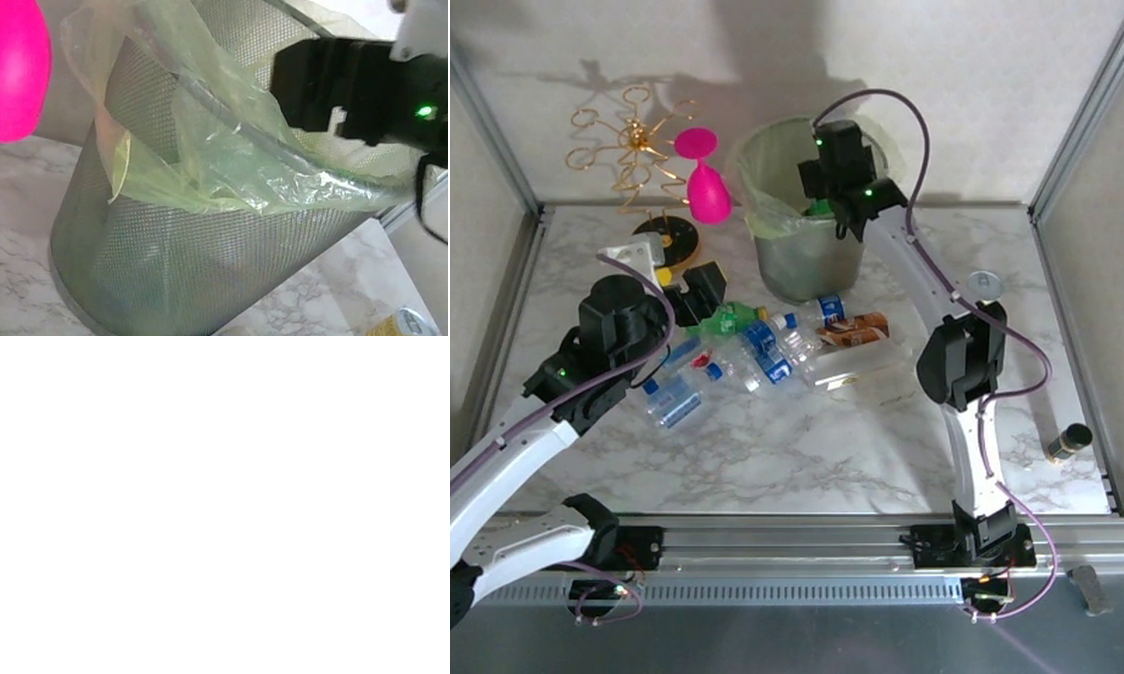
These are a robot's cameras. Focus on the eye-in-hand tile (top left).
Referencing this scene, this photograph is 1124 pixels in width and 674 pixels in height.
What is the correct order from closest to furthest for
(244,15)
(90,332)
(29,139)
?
(90,332) → (244,15) → (29,139)

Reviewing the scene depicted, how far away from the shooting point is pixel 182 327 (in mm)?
415

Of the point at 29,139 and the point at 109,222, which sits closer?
the point at 109,222

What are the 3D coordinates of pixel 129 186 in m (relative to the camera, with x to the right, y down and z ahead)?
(-0.064, 0.013, 0.319)

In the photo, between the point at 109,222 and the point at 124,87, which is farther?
the point at 109,222

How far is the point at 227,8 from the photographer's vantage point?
46.5 cm

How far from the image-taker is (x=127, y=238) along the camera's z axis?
0.356 m

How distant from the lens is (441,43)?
1.012 feet

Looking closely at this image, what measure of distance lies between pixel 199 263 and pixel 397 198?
0.141 metres

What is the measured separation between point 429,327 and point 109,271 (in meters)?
0.465

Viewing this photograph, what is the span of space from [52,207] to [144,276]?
0.651ft

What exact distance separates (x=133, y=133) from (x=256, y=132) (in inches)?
3.47

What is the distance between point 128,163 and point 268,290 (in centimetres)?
18.0

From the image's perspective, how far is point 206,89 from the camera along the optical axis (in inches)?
10.27

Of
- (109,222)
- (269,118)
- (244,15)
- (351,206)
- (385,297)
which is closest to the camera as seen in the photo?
(269,118)

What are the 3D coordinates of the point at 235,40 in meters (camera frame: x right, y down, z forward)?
(0.010, -0.125, 0.488)

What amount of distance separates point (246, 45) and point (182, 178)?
24.3 cm

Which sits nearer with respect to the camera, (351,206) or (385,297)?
(351,206)

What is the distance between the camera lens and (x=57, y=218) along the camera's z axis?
461 millimetres

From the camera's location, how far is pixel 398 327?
60.8 cm

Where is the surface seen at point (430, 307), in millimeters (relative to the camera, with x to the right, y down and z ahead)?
(360, 246, 860)

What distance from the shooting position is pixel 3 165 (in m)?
0.518

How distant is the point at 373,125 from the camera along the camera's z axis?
12.72 inches
